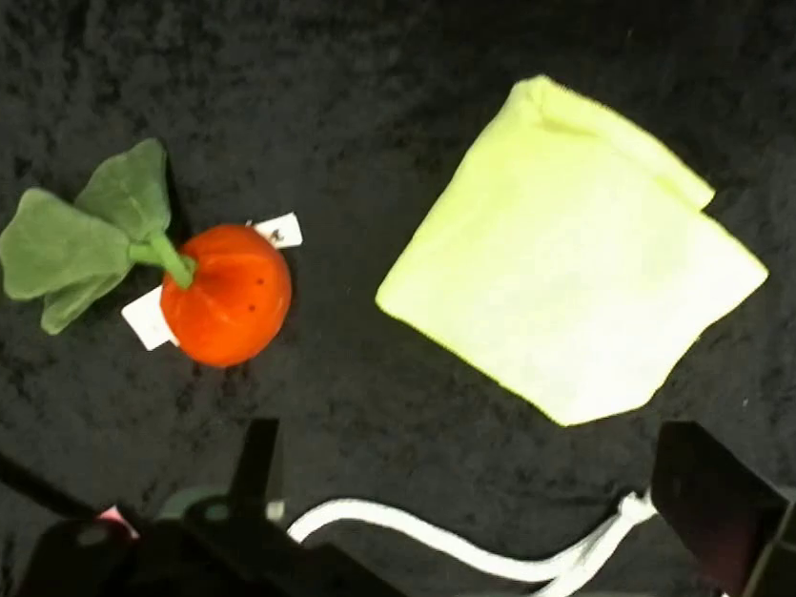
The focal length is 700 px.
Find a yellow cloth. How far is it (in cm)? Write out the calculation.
Pixel: (567, 273)
Opposite edges: (452, 180), (695, 338)
Size in the image = √((695 - 452)² + (338 - 180)²) = 290 px
Actual size ≈ 19.3 cm
Depth = focal length · actual size / size in the image = 700 · 19.3 / 290 = 46.6 cm
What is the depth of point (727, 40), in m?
0.41
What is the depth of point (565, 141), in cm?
40.9
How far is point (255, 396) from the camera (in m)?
0.48
